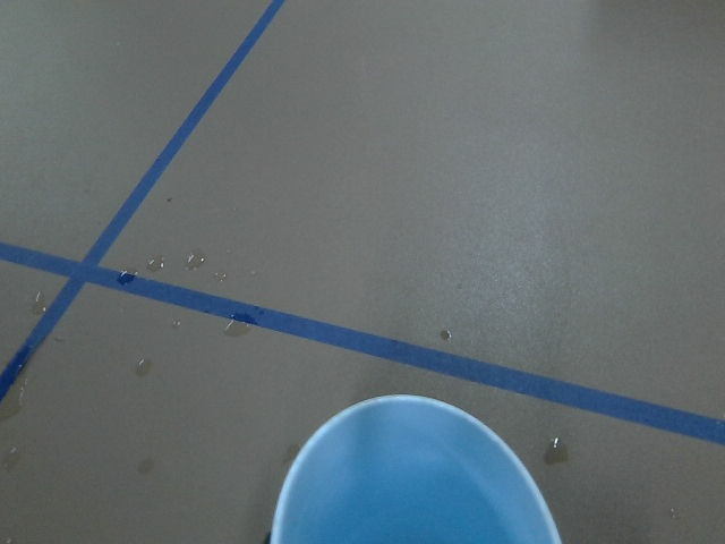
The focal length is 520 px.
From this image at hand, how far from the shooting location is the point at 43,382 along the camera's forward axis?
0.243 m

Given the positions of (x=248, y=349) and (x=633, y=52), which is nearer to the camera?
(x=248, y=349)

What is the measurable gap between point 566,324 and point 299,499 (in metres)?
0.151

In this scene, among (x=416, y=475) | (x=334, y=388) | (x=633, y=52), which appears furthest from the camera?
(x=633, y=52)

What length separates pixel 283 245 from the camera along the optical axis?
27.3cm

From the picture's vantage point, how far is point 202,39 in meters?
0.382

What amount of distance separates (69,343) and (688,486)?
0.900ft

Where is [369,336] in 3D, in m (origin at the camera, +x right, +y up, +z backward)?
(0.003, -0.031, -0.241)

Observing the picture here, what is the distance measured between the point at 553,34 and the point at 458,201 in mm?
159

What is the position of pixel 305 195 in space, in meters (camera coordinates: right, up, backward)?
(-0.032, 0.041, -0.291)

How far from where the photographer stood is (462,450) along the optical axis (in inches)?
5.86

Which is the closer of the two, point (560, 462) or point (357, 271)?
point (560, 462)

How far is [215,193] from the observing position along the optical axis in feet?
0.979

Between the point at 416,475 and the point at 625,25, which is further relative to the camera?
the point at 625,25

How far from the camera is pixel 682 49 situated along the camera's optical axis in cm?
33.0

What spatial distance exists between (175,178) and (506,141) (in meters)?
0.194

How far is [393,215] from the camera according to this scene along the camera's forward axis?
27.8 cm

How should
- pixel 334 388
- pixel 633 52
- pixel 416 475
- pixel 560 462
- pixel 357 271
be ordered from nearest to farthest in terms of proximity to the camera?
pixel 416 475, pixel 560 462, pixel 334 388, pixel 357 271, pixel 633 52

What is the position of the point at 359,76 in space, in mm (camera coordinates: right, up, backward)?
(-2, 127, -344)

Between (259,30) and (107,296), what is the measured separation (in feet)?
0.748

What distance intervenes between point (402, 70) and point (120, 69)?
20.0 cm

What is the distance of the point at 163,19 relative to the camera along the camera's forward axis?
0.401 meters

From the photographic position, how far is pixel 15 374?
24.6cm
